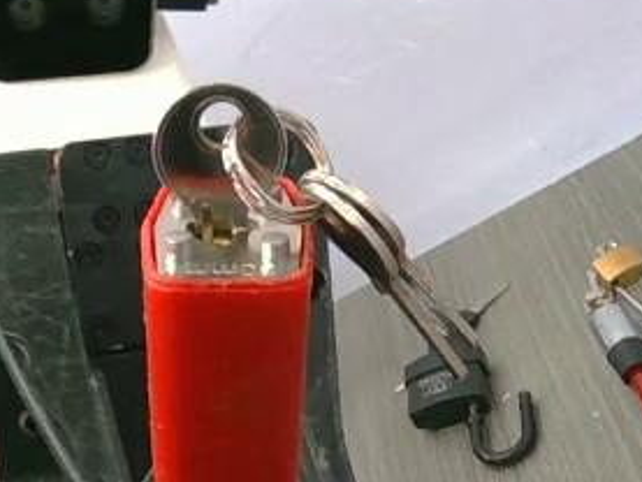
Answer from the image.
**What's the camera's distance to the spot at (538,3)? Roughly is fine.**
30 inches.

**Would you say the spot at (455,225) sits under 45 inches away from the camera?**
Yep.

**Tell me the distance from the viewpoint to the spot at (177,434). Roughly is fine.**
4 inches.

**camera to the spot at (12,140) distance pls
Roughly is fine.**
8 inches.

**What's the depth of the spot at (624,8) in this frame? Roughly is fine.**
31 inches.

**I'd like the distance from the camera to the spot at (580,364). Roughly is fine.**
24 inches.

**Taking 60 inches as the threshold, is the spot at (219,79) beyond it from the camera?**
Nope.

